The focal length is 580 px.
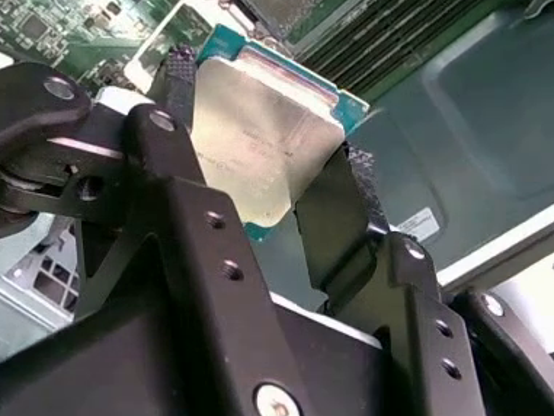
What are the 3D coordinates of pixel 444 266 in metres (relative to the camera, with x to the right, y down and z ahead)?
(0.060, 0.021, 0.218)

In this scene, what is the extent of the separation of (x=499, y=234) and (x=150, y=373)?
6.73 inches

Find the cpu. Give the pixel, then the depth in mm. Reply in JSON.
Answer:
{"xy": [268, 140], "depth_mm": 146}

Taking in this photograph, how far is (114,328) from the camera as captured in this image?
0.070m

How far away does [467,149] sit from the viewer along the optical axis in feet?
0.866

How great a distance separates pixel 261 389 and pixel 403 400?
0.027 m

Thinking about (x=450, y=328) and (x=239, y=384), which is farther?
(x=450, y=328)

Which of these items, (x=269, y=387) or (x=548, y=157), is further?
(x=548, y=157)

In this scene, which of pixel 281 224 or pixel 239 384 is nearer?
pixel 239 384

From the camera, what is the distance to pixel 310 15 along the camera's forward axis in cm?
30.3

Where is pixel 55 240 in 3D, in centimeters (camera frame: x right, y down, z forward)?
(-13.5, 2.0, 34.3)

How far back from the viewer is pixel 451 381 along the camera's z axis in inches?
3.44

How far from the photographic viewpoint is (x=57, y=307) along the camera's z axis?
31.4 centimetres

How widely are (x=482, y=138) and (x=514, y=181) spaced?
1.40 inches

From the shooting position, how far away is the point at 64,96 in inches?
3.91

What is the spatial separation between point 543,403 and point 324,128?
0.076 meters

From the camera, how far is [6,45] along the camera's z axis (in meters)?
0.299

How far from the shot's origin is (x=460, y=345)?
98 millimetres
